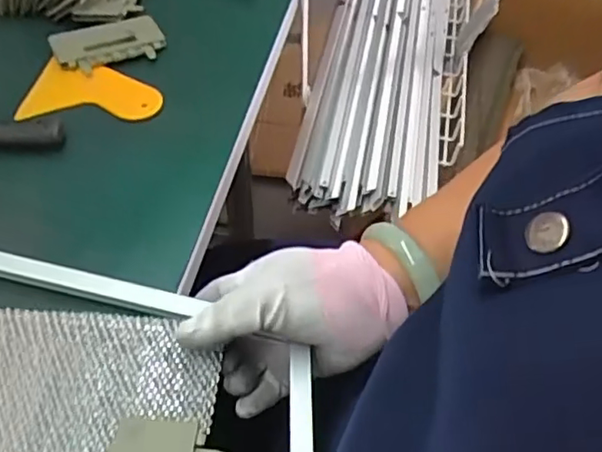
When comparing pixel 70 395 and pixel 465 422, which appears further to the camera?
pixel 70 395

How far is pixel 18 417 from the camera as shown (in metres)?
0.326

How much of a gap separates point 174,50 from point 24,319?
267mm

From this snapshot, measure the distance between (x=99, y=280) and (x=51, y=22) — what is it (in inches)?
10.90

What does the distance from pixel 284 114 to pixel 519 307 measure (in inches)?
54.84

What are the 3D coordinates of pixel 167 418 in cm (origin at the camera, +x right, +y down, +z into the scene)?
(-7.1, 10.2, 32.6)

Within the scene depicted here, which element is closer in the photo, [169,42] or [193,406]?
[193,406]

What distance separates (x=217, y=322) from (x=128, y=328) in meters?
0.059

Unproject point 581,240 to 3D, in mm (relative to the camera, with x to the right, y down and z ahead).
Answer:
(87, 4, 183)

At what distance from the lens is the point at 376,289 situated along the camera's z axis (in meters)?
0.326

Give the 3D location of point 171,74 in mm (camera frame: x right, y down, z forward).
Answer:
(-104, -123, 506)

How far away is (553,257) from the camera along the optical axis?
0.186 meters

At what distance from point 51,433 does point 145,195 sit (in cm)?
22.4

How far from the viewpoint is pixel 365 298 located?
0.325 metres

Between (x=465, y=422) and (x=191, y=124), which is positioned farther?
(x=191, y=124)

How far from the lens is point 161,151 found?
1.590ft

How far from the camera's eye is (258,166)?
151.9 cm

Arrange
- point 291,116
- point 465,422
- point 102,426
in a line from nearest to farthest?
point 465,422 < point 102,426 < point 291,116

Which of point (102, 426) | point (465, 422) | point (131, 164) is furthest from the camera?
point (131, 164)

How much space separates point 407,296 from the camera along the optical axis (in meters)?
0.331

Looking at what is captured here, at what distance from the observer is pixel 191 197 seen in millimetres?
510

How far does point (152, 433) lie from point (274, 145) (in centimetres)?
125.0

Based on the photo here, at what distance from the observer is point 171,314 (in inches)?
14.07
